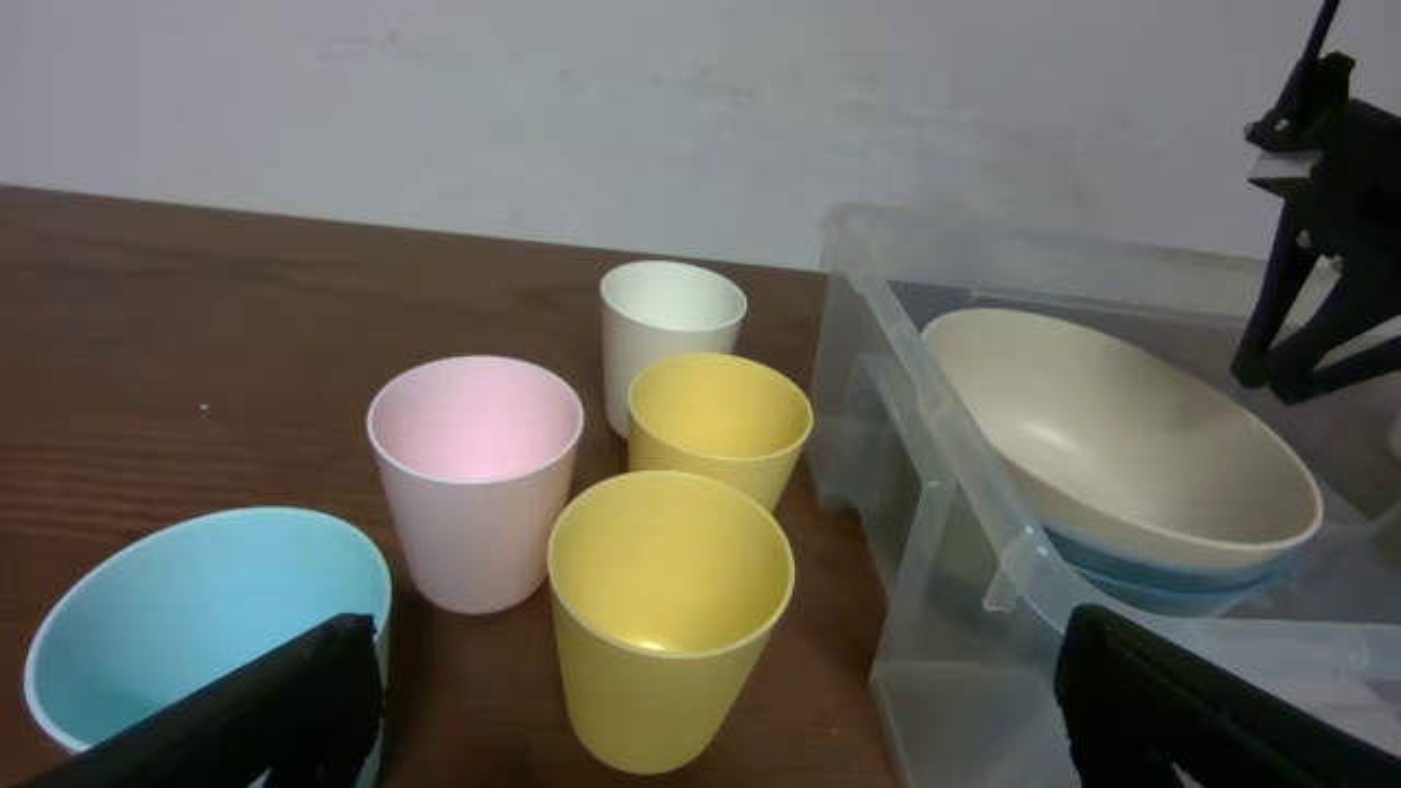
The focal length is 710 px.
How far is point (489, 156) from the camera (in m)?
0.548
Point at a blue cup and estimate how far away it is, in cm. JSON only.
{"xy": [241, 576], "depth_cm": 20.9}
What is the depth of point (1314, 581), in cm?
38.0
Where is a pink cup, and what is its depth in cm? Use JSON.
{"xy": [473, 423], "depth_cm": 29.5}
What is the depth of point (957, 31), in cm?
52.8
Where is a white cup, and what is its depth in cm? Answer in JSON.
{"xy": [673, 305], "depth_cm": 39.0}
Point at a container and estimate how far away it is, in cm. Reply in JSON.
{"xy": [986, 589], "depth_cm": 19.8}
